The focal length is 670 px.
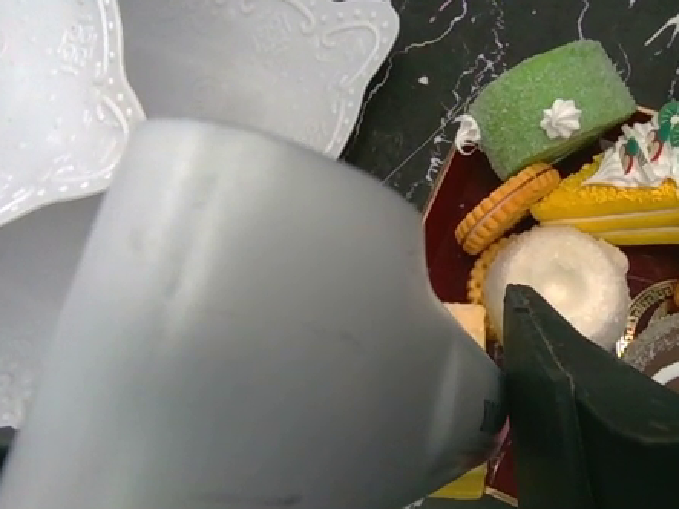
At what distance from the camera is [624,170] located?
0.233m

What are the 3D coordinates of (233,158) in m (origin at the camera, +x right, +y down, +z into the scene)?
(-0.010, -0.010, 0.068)

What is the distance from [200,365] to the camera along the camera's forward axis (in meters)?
0.063

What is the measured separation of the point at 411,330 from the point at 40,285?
29.6 cm

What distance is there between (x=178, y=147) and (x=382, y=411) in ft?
0.128

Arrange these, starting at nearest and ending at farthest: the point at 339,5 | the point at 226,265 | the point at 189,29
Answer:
the point at 226,265 → the point at 339,5 → the point at 189,29

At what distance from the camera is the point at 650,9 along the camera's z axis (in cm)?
29.2

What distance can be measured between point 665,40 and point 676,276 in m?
0.114

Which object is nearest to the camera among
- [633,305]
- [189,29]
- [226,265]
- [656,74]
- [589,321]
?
[226,265]

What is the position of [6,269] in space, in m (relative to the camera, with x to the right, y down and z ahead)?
(-0.159, 0.006, 0.349)

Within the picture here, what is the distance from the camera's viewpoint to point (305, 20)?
1.054ft

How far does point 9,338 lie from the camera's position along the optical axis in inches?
13.17

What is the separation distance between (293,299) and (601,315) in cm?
18.8

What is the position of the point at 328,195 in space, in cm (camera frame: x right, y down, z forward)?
(-0.1, -0.6, 7.3)

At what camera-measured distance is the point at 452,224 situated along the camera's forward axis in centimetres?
28.5

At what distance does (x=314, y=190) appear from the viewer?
71 mm

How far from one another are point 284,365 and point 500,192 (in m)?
0.188

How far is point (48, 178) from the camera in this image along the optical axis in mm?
181

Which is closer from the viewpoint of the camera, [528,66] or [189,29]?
[528,66]

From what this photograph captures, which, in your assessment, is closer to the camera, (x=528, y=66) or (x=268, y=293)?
(x=268, y=293)

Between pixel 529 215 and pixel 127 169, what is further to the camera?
pixel 529 215

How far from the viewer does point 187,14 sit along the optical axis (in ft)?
1.141

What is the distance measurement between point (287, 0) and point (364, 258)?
0.281 meters
